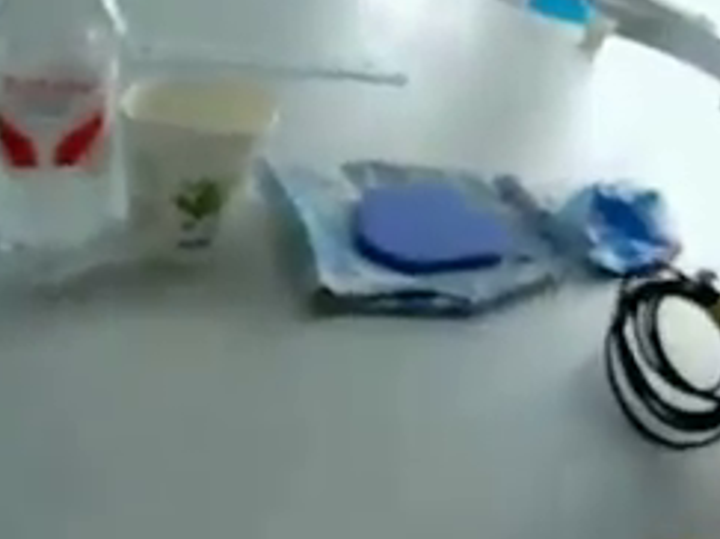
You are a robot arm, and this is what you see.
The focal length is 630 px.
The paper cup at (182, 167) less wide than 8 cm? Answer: yes
